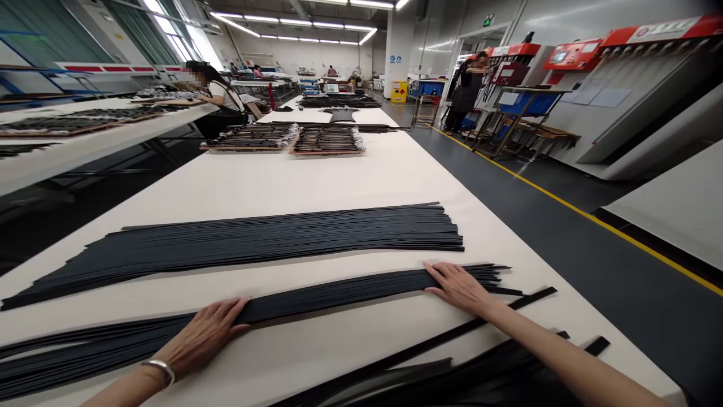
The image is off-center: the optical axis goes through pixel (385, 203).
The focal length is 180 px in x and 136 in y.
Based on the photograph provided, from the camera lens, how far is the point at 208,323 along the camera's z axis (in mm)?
315

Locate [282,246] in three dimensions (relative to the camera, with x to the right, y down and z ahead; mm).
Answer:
(-280, 156, 494)

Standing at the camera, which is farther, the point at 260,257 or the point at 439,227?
the point at 439,227

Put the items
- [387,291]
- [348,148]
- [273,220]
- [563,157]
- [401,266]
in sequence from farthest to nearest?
1. [563,157]
2. [348,148]
3. [273,220]
4. [401,266]
5. [387,291]

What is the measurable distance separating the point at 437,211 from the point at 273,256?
52.6 cm

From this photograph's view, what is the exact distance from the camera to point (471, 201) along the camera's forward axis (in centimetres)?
70.1

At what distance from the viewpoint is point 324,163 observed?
0.890 metres

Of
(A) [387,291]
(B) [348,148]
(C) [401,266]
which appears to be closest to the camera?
(A) [387,291]

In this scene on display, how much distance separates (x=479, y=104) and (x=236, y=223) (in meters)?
4.115

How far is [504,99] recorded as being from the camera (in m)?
2.187

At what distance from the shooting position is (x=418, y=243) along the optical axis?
0.513m

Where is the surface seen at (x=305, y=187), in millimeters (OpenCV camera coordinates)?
(-293, -75, 667)

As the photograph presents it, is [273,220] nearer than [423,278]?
No

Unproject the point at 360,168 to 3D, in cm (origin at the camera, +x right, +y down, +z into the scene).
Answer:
(-11.6, -21.8, 86.4)

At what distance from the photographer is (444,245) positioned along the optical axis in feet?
1.678

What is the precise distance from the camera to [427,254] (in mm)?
480

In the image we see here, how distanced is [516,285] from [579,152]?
333.0 centimetres

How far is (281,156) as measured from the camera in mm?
938

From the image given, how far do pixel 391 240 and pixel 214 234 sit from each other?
46.8 centimetres

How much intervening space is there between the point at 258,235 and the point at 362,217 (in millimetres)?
291

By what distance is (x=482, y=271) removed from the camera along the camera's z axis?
1.492 ft

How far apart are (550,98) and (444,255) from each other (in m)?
3.154

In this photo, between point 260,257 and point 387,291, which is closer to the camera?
point 387,291
